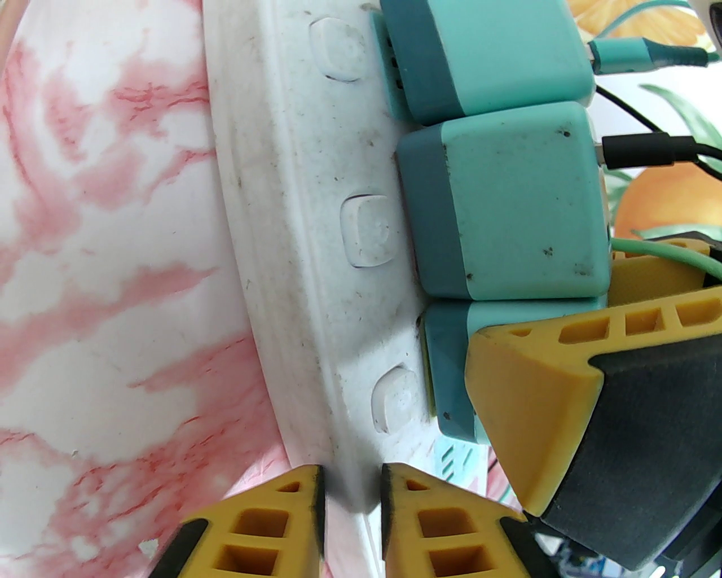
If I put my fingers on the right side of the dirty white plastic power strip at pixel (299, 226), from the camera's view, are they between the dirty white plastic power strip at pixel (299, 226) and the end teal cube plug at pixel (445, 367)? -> Yes
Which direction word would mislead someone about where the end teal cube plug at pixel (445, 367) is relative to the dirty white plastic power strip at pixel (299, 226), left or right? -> Left
